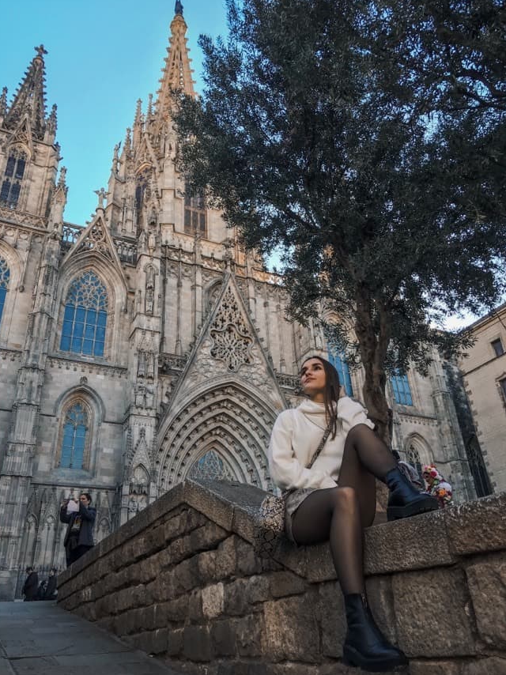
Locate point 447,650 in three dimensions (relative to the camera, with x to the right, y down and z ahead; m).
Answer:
(0.80, 1.28, 2.11)

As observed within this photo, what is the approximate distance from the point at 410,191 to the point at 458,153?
3.03 feet

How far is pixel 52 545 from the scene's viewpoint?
15.6 m

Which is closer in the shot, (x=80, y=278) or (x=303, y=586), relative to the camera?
(x=303, y=586)

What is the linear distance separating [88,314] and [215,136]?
11622 mm

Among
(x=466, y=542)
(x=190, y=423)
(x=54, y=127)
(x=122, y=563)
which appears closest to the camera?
(x=466, y=542)

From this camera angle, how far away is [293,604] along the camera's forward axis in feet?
9.90

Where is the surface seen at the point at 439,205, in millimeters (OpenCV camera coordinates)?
(3148, -2239, 8785)

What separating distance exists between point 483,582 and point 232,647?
209 cm

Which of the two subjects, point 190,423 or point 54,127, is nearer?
point 190,423

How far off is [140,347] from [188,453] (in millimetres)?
4359

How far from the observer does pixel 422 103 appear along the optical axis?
8359 millimetres

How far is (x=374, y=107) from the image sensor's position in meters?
9.03

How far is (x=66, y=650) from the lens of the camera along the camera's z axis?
4560 millimetres

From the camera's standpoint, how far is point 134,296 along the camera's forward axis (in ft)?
70.5

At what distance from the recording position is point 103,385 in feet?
62.2

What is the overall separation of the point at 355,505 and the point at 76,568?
6.05 meters

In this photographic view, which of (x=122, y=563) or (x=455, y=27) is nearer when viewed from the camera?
(x=122, y=563)

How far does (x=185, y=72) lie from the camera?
1489 inches

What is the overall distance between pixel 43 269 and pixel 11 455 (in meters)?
7.08

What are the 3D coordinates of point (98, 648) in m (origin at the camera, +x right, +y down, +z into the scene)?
(-1.42, 2.87, 4.77)

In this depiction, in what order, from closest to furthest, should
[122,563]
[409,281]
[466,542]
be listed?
[466,542]
[122,563]
[409,281]

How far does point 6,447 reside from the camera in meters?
16.2
